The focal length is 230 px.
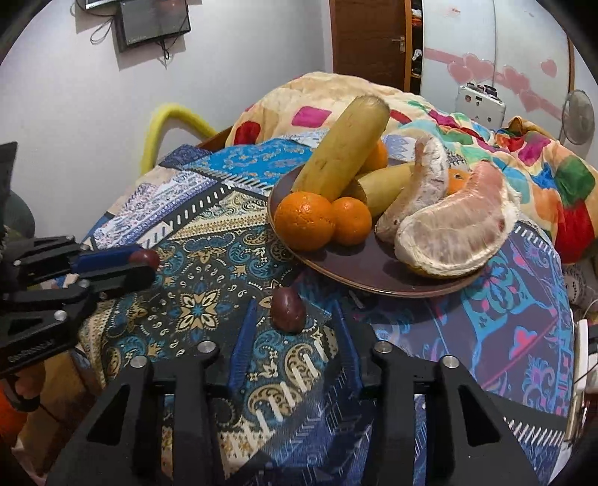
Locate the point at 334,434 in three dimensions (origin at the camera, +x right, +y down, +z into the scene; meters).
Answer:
(0.020, 0.088, 0.082)

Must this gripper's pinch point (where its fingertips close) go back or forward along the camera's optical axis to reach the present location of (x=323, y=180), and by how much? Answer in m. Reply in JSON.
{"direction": "forward", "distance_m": 0.019}

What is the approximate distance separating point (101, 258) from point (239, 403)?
0.123 metres

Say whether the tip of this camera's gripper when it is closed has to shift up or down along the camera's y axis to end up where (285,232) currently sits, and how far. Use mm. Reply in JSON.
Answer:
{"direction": "up", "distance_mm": 46}

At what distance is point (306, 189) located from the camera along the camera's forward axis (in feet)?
0.494

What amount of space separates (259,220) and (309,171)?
0.070 m

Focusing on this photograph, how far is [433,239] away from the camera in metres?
0.118

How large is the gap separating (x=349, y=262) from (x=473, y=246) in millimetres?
84

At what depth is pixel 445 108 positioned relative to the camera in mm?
1289

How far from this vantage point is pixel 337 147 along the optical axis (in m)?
0.146

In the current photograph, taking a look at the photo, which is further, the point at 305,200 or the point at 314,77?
the point at 314,77

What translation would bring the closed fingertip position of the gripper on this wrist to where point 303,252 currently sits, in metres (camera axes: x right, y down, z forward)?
(0.006, -0.034, 0.011)

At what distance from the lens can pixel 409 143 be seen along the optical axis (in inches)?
14.02

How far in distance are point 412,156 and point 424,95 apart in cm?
169.5

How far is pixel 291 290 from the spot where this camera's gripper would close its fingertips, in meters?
0.012

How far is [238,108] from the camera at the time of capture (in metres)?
1.364

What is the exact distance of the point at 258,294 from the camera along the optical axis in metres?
0.147

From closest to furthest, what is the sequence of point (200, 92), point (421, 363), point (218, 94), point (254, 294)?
point (421, 363) → point (254, 294) → point (200, 92) → point (218, 94)

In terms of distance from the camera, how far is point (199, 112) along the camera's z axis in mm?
1126

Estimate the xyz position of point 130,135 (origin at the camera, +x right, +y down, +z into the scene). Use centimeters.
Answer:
(-79.6, -55.1, 82.9)

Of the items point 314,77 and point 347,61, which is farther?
point 347,61

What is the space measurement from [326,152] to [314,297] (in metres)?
0.097

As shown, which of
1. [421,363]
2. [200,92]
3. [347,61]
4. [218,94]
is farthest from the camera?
[347,61]

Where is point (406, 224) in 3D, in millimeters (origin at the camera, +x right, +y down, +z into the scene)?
(68, -14, 125)

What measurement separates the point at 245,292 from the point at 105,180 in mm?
1148

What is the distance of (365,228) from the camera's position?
147mm

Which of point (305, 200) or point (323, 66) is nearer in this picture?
point (305, 200)
